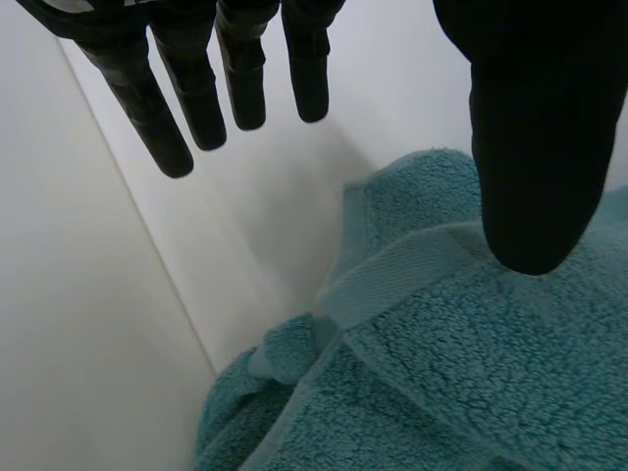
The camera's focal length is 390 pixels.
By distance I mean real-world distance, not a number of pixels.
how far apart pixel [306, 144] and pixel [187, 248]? 12.7cm
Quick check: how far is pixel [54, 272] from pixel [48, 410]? 9.5cm
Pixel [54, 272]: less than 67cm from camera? yes
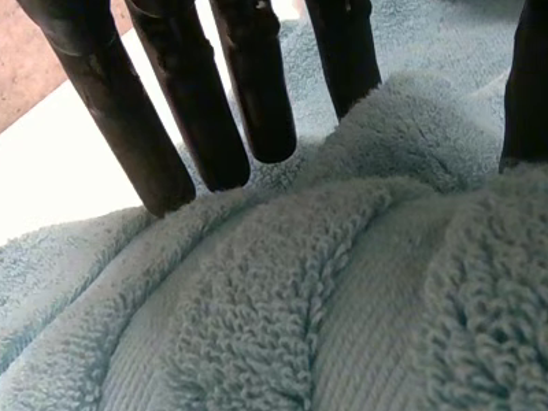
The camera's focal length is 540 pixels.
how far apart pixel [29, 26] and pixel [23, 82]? 6.2cm
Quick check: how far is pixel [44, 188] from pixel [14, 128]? 26.3cm
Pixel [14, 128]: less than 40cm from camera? no
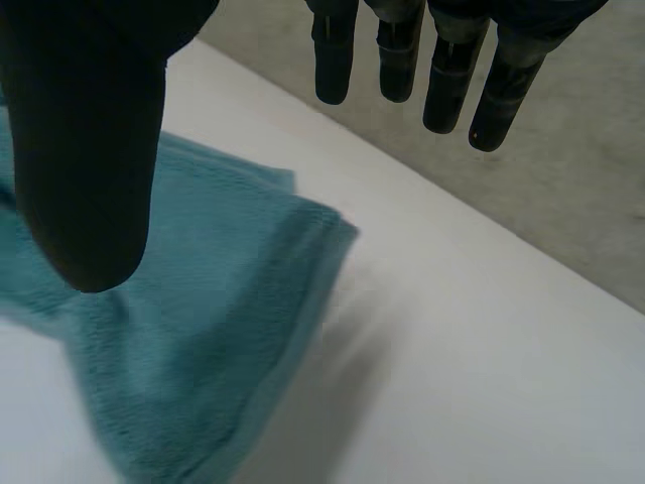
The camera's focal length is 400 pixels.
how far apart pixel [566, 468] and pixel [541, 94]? 46.0cm
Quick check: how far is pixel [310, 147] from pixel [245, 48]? 33.9cm
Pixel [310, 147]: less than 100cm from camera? yes
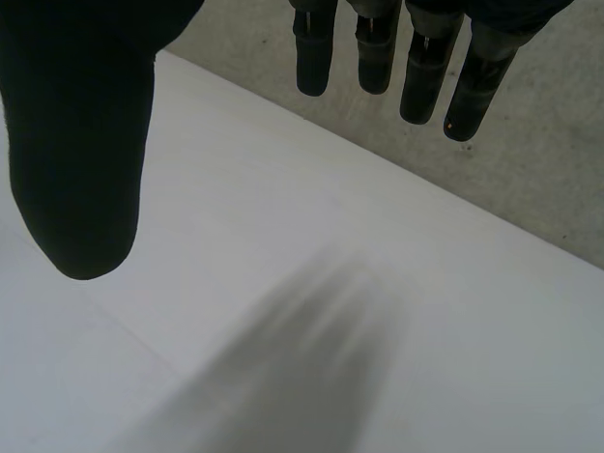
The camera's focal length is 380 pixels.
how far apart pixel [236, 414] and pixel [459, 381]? 17.1cm
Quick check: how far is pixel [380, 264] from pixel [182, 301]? 19.6cm
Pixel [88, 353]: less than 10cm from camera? no
